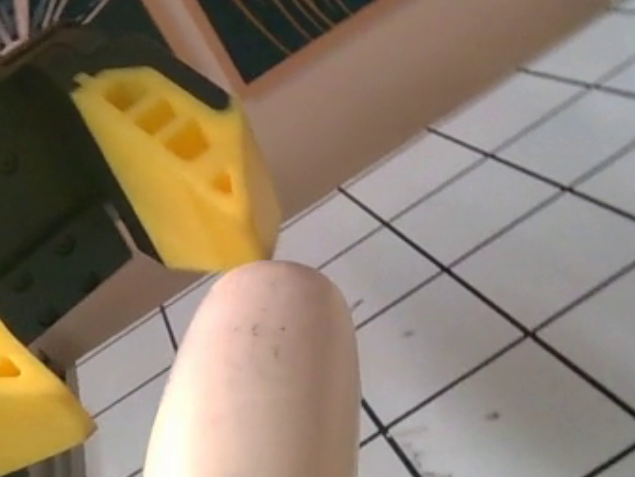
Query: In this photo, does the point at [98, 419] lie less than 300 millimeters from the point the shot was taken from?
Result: no
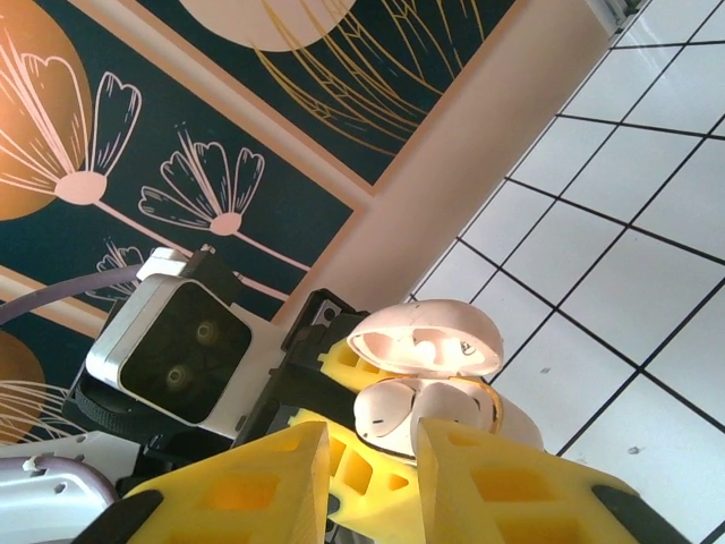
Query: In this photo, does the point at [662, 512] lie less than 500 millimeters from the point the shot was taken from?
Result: yes
